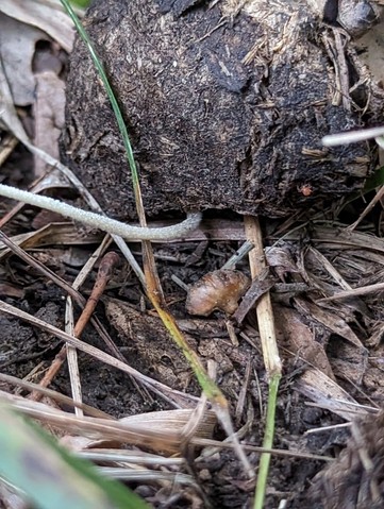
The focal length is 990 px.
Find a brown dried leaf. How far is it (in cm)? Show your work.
Location: (301, 339)
Edge pixels: (277, 308), (334, 378)
Span in pixels = sqrt((334 - 277)^2 + (378 - 308)^2) = 90 px
Real span: about 1.4 cm
Depth = focal length * real span / span in pixels = 990 * 1.4 / 90 = 15.4 cm
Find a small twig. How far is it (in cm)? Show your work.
Location: (83, 317)
Edge pixels: (37, 400), (116, 253)
Span in pixels = sqrt((116 - 37)^2 + (400 - 253)^2) = 167 px
Real span: about 2.8 cm
Depth = focal length * real span / span in pixels = 990 * 2.8 / 167 = 16.6 cm
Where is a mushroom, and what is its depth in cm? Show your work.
Location: (217, 292)
Edge pixels: (186, 306), (248, 277)
Span in pixels = sqrt((248 - 186)^2 + (306 - 277)^2) = 68 px
Real span: about 1.1 cm
Depth = focal length * real span / span in pixels = 990 * 1.1 / 68 = 16.0 cm
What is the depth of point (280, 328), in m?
0.159
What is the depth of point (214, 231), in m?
0.173
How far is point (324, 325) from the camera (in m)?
0.158
